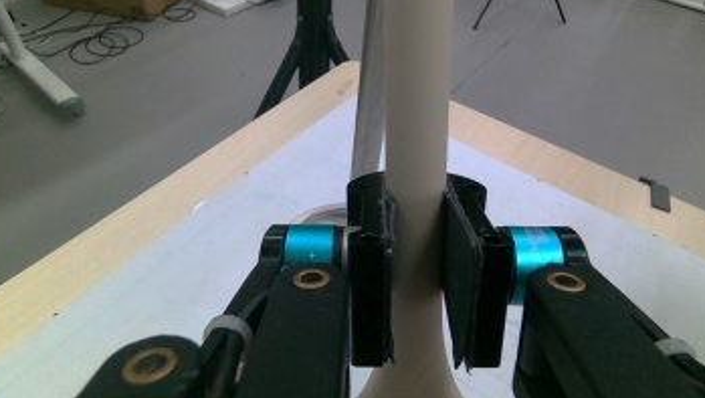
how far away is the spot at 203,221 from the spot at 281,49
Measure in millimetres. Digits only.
1596
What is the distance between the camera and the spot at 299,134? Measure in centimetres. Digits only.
50.8
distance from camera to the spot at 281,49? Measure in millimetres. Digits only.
1857
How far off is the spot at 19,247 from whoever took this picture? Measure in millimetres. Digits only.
1113
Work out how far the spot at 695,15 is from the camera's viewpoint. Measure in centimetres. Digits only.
260.2
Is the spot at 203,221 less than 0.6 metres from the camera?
yes
